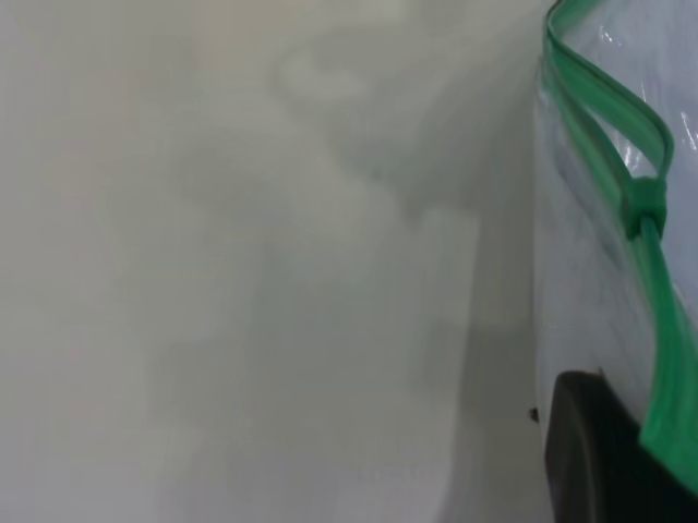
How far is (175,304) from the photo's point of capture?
0.887 feet

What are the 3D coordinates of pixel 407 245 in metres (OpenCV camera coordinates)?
(0.021, -0.010, 0.276)

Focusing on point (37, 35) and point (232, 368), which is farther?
point (37, 35)

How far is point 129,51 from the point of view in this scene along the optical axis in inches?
12.98

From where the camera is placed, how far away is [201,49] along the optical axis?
0.328 meters

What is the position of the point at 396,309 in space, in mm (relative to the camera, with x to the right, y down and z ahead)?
(16, 16, 264)

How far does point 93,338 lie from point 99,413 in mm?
31

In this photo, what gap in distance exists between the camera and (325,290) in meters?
0.270

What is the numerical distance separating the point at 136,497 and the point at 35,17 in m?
0.249

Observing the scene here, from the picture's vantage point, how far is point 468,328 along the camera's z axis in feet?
0.850

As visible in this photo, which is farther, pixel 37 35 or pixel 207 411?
pixel 37 35

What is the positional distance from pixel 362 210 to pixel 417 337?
61 millimetres

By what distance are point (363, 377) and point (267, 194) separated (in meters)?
0.093

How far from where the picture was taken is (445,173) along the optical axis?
0.951ft

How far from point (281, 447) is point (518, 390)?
0.089 metres

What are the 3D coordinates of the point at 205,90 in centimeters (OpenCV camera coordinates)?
(-7.1, -8.4, 31.7)

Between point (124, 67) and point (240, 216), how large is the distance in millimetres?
105

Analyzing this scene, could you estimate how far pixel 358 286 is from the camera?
0.884ft

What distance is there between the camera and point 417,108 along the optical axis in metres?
0.306

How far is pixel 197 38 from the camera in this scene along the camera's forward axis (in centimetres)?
33.1
